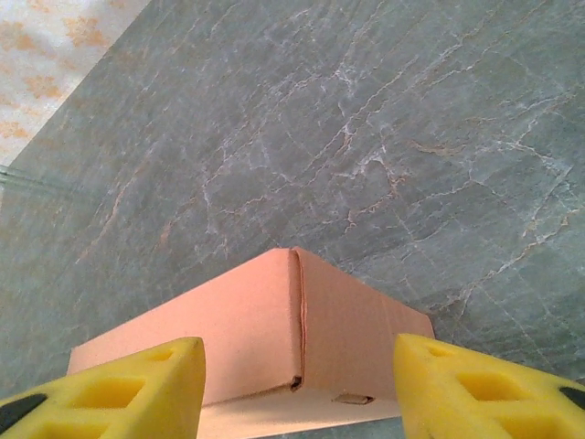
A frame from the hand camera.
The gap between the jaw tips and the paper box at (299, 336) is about 0.5 cm.
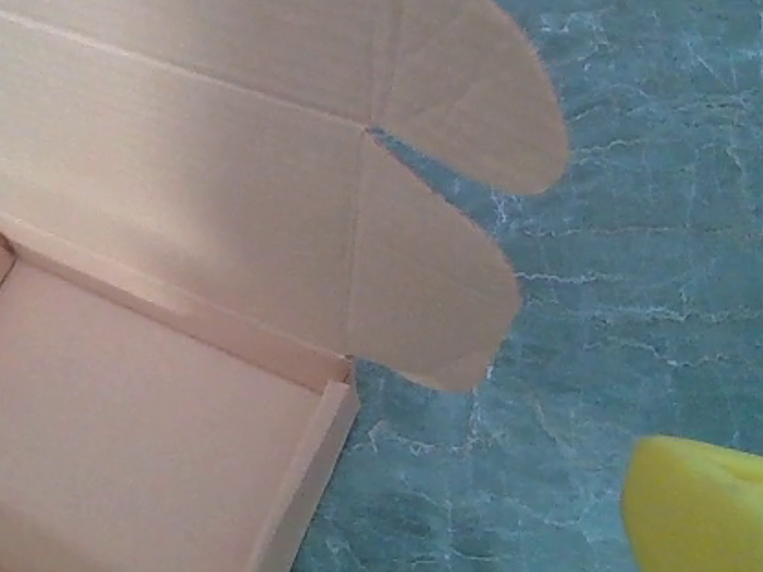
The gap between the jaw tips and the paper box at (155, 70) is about 8.3 cm.
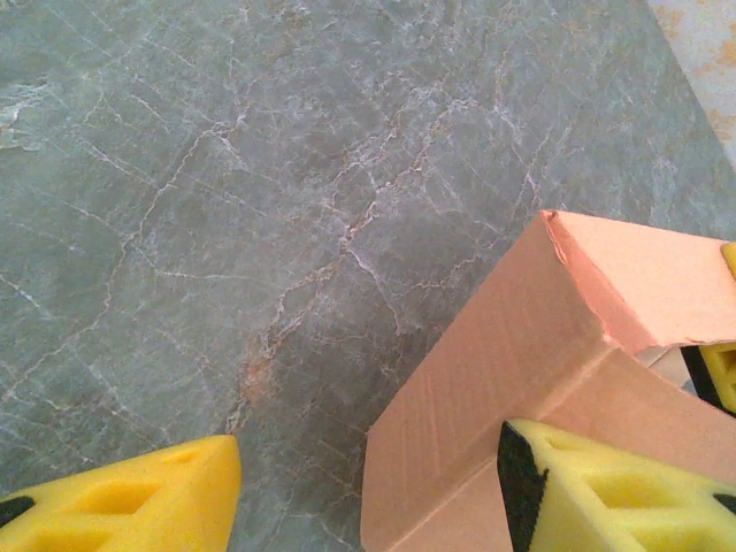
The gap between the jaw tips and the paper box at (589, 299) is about 5.4 cm.
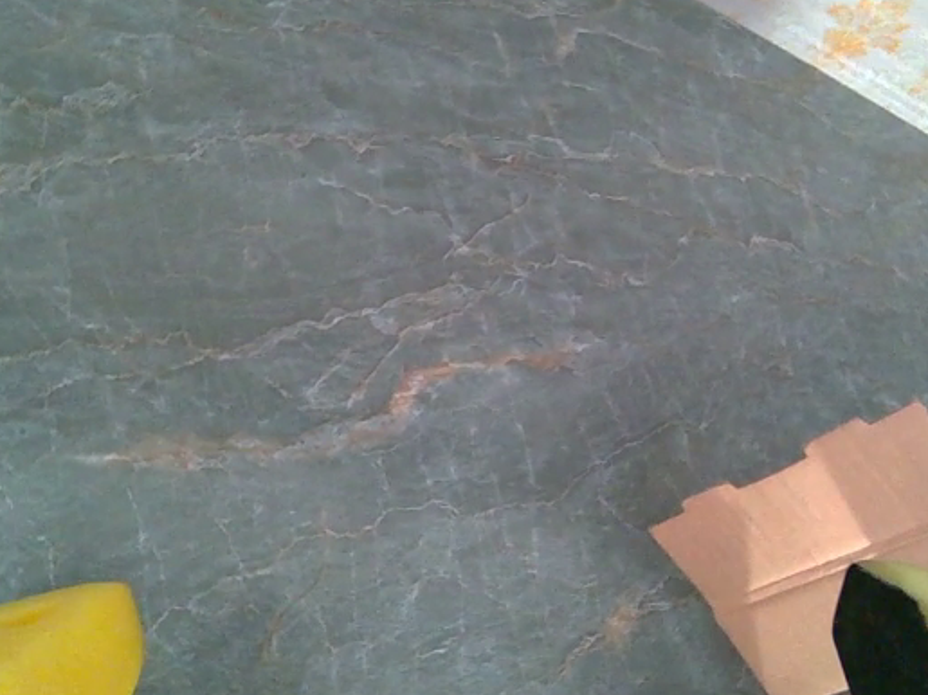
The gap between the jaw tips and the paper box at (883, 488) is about 16.7 cm.
